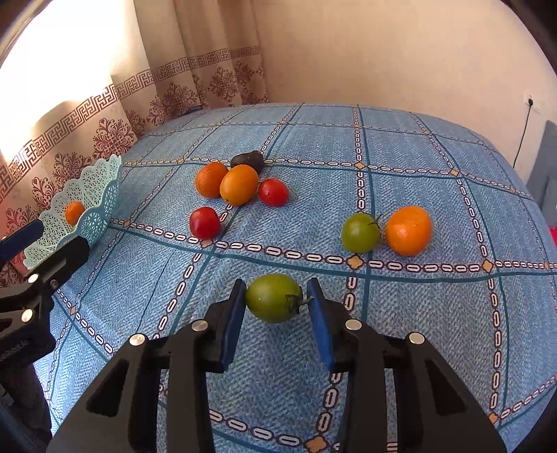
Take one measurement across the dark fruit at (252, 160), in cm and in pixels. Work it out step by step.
True size ~ 3.6 cm
Endpoints: (233, 157), (265, 163)
Size in pixels = sqrt((265 - 233)**2 + (163 - 157)**2) = 33 px
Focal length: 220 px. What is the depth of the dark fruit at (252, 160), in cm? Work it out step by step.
Distance = focal length * true size / size in pixels = 220 * 3.6 / 33 = 24.0 cm
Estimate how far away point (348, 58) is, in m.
0.693
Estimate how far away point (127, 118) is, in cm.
38.1
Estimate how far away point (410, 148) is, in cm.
23.3
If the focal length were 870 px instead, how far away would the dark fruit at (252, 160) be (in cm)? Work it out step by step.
Distance = focal length * true size / size in pixels = 870 * 3.6 / 33 = 94.9 cm
